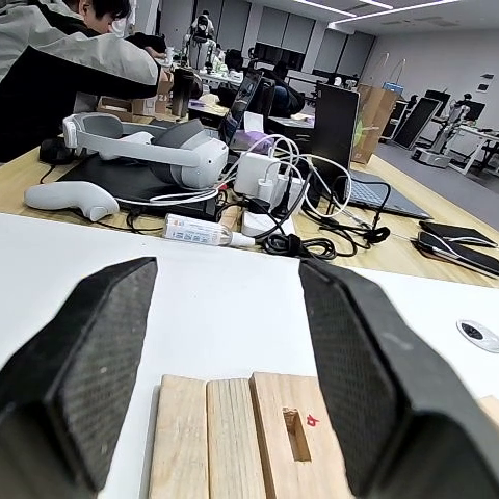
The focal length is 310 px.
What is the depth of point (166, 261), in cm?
41.3
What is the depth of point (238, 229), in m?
0.551
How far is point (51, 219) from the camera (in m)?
0.452
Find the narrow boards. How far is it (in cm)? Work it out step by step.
Position in the image: (210, 436)
Edge pixels: (208, 439), (257, 438)
Span in pixels = √((257 − 208)² + (439 − 438)²) = 49 px
Real span ≈ 3.4 cm
Distance from the camera = focal length × real span ÷ span in pixels = 310 × 3.4 ÷ 49 = 21.5 cm
